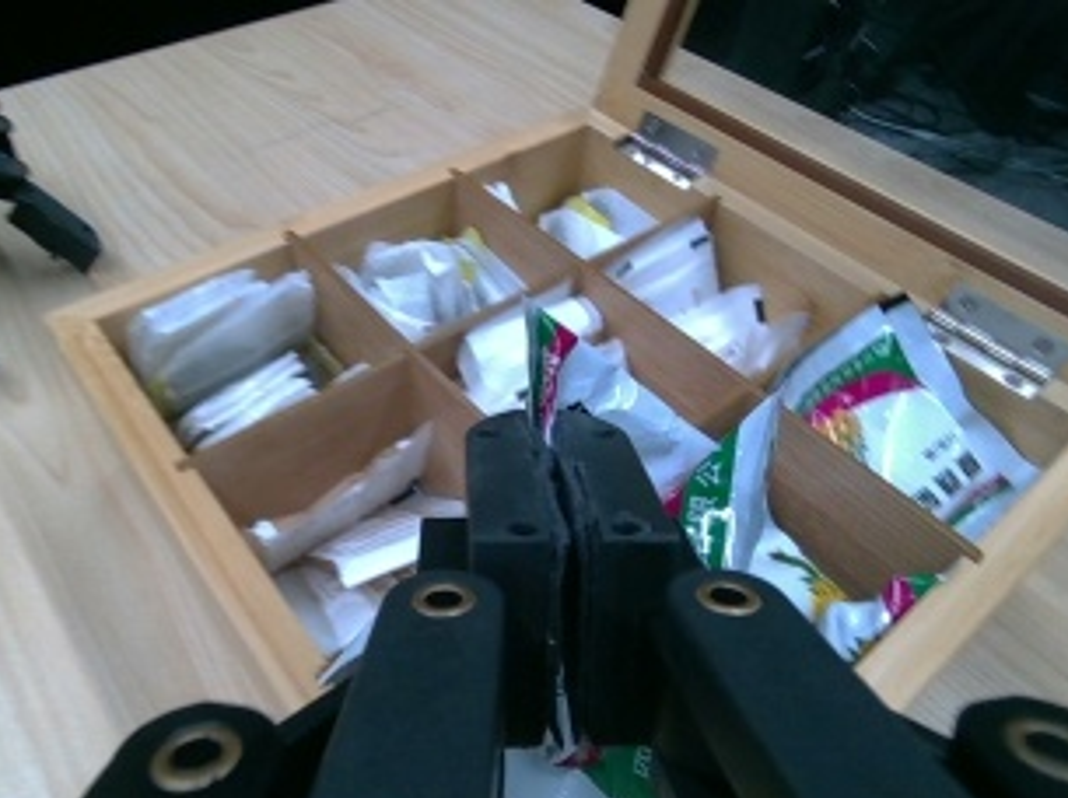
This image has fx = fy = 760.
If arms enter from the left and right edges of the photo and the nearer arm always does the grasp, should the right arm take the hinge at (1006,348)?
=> Yes.
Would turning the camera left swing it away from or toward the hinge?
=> Away from.
